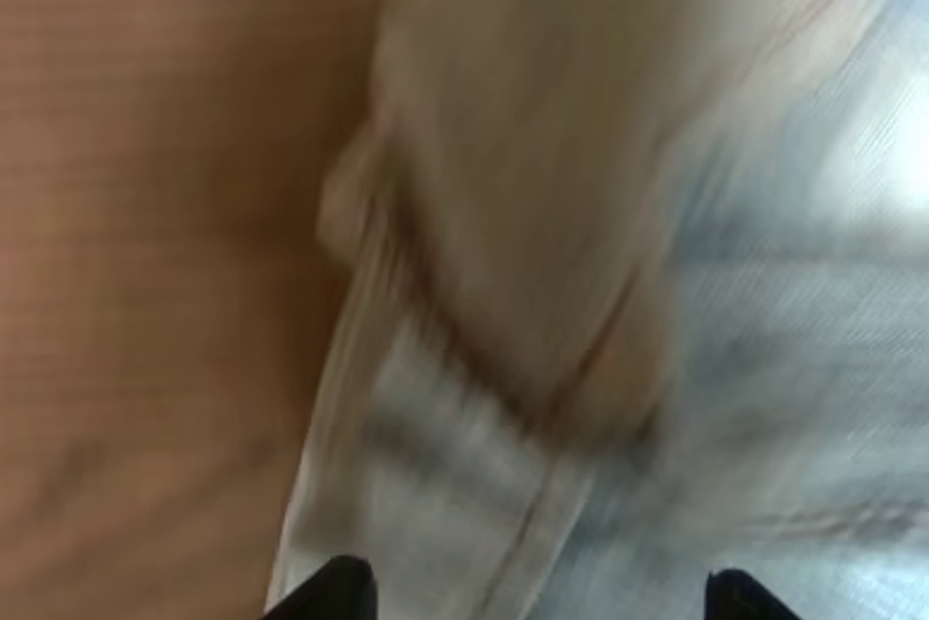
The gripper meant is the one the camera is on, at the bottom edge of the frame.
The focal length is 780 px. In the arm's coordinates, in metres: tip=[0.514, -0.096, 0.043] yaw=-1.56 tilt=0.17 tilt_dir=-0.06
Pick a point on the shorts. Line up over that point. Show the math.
Shorts: at (925, 369)
Where the gripper would land: (535, 438)
Offset right in the image ≈ 0.069 m
Offset up in the image ≈ 0.013 m
Image right, in the arm's axes = (cos(yaw), sin(yaw)) = (cos(-1.56), sin(-1.56)) = (0.011, -1.000)
Image up, in the arm's axes = (-sin(yaw), cos(yaw)) = (1.000, 0.011)
Move = offset right · image right + offset up · image up = 0.069 · (0.011, -1.000) + 0.013 · (1.000, 0.011) = (0.014, -0.069) m
New position = tip + move = (0.514, -0.096) + (0.014, -0.069) = (0.528, -0.165) m
Distance to move = √(0.014² + (-0.069)²) = 0.070 m
Lined up to begin with (within 0.02 m)? 0.070 ≥ 0.02, so no
